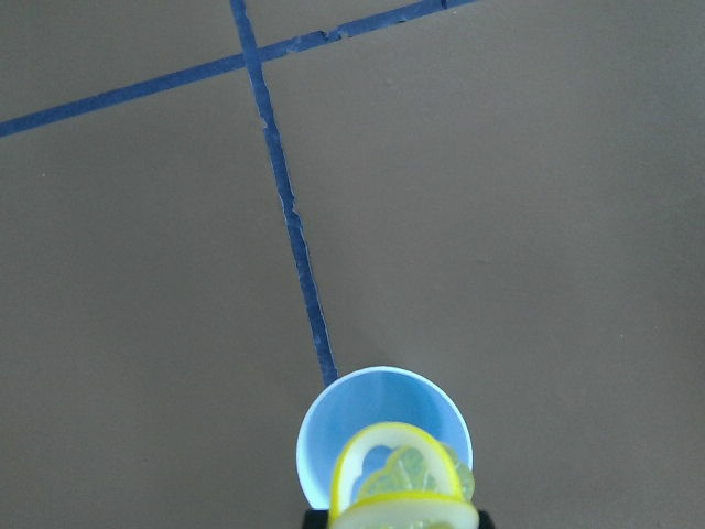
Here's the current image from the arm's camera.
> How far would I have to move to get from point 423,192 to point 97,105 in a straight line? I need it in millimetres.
Approx. 219 millimetres
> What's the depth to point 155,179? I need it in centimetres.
Approx. 32.6 centimetres
